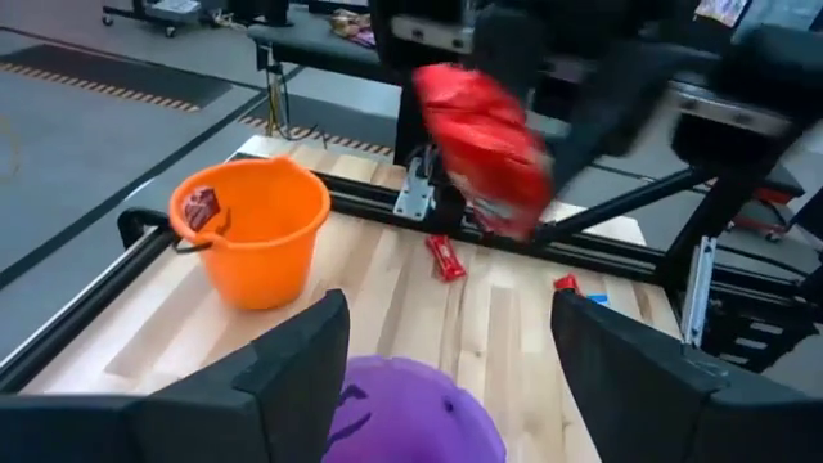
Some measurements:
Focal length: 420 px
Operator: What's the approach-axis offset to the purple bucket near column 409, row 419 from the fingertips? A rough figure will do. Write numbers in words.
Robot: Nineteen centimetres.
Operator: up/down in my cam frame to face the purple bucket
Robot: Down.
Operator: Does the purple bucket lie on the left-hand or right-hand side of the gripper?
Robot: Left.
